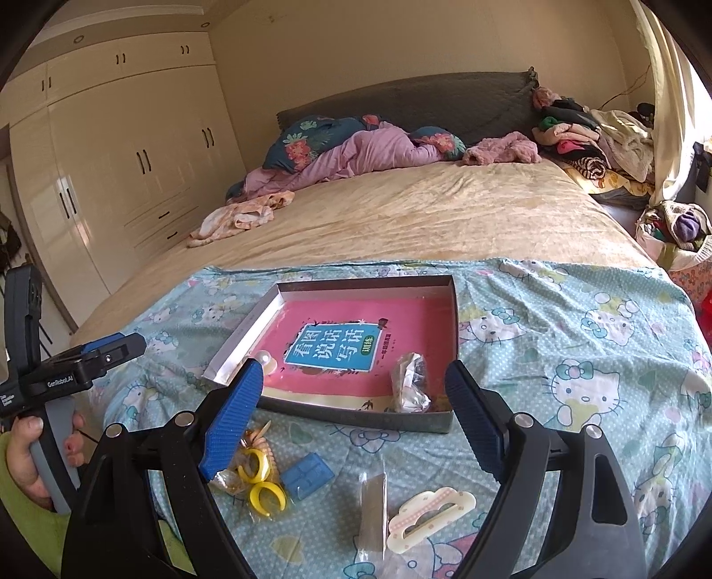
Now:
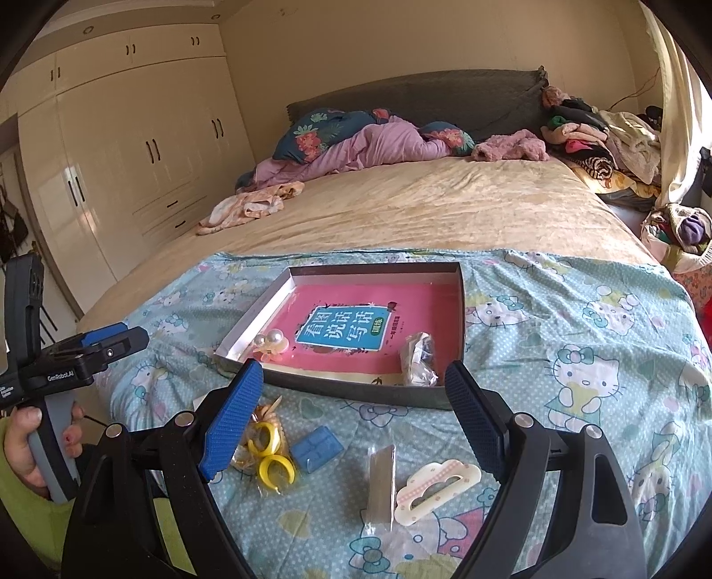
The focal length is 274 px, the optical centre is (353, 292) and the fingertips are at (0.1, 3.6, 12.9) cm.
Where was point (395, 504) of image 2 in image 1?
[387, 532]
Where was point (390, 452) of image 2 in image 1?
[381, 481]
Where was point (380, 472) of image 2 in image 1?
[372, 500]
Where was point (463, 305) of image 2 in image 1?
[456, 320]
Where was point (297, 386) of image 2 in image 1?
[286, 410]
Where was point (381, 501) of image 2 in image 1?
[373, 529]
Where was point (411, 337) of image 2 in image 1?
[403, 358]
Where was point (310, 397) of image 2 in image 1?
[299, 421]
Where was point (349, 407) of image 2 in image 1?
[339, 433]
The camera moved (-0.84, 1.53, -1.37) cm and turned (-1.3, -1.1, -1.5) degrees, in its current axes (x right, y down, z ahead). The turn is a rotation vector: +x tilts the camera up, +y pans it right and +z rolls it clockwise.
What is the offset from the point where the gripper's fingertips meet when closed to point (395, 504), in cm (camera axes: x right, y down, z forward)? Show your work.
Same point in image 1: (387, 532)
Lens distortion: too large to triangulate
Estimated depth ≈ 16.5 cm
Right of the camera ≈ 3.3 cm
Down from the camera ≈ 16.6 cm
From the fingertips = (right, down, depth) - fingertips = (3.3, 16.6, 16.5) - (0.1, 3.6, 12.9) = (3.2, 13.0, 3.6) cm
Between the fingers? no
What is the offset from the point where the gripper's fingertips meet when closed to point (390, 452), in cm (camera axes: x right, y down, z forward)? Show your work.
Same point in image 1: (381, 481)
Lens distortion: too large to triangulate
Estimated depth ≈ 19.8 cm
Right of the camera ≈ 3.0 cm
Down from the camera ≈ 13.3 cm
From the fingertips = (right, down, depth) - fingertips = (3.0, 13.3, 19.8) - (0.1, 3.6, 12.9) = (2.9, 9.7, 6.9) cm
Between the fingers? no
